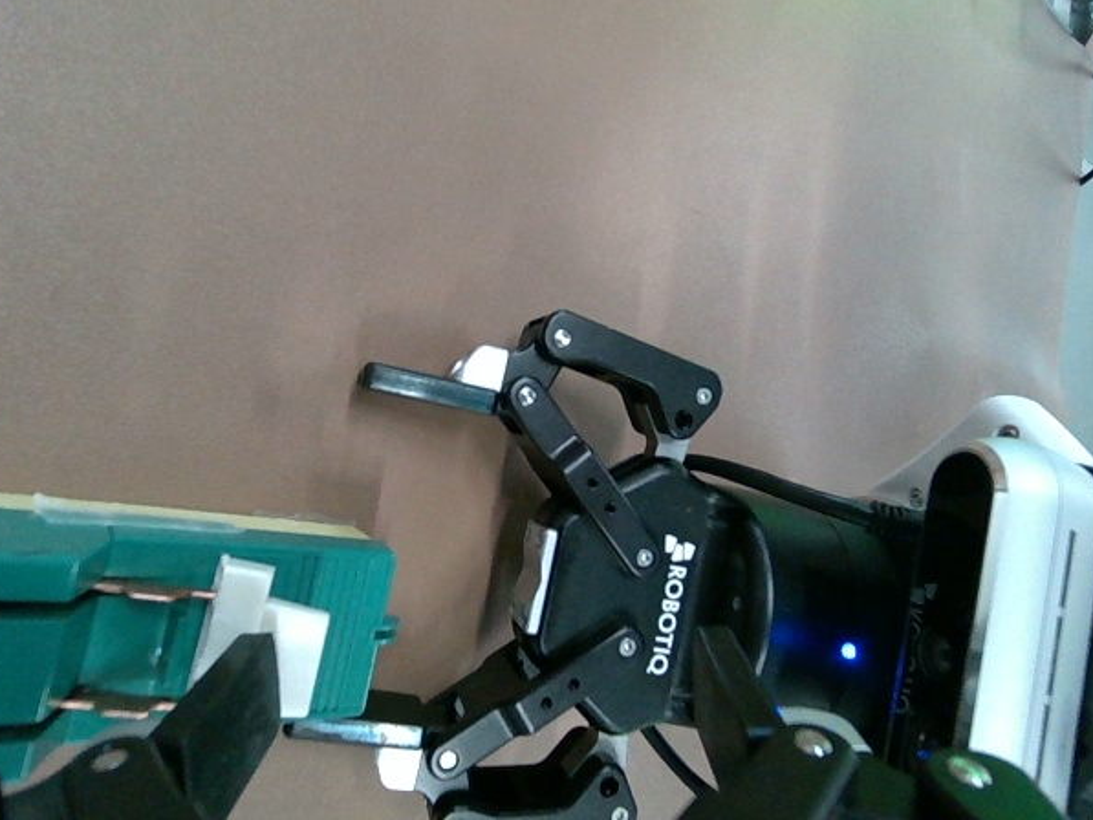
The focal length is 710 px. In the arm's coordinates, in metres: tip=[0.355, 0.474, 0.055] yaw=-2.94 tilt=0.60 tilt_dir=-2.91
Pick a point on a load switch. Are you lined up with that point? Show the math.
Load switch: at (129, 610)
Where the gripper would land if lowered vertically: (379, 564)
Error right in the picture ≈ -0.069 m
Error up in the picture ≈ 0.015 m (measured in the arm's xy plane; from this camera angle, the point appears below the landing spot)
Picture right, in the arm's axes = (cos(yaw), sin(yaw)) = (cos(-2.94), sin(-2.94)) = (-0.980, -0.200)
Picture up, in the arm's axes = (-sin(yaw), cos(yaw)) = (0.200, -0.980)
Move = error right × picture right + error up × picture up = -0.069 × (-0.980, -0.200) + 0.015 × (0.200, -0.980) = (0.071, -0.001) m
New position = tip + move = (0.355, 0.474) + (0.071, -0.001) = (0.426, 0.473) m
Length of the move = √(0.071² + (-0.001)²) = 0.071 m
Lined up (within 0.02 m)? 0.071 ≥ 0.02, so no
